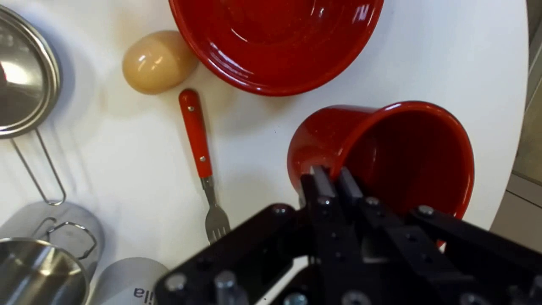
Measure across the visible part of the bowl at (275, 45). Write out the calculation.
Physical size ≈ 13.6 cm
Opposite edges: (190, 47), (363, 47)
Size in pixels = 363 - 190 = 173 px
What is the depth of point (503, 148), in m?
0.385
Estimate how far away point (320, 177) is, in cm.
15.4
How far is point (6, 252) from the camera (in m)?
0.302
